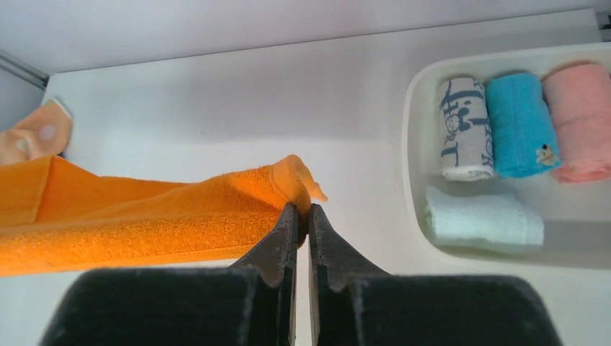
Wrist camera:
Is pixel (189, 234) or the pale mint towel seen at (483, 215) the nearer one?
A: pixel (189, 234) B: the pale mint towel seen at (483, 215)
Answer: A
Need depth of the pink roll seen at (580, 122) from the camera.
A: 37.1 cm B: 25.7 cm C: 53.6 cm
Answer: A
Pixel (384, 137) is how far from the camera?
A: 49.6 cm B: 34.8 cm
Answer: A
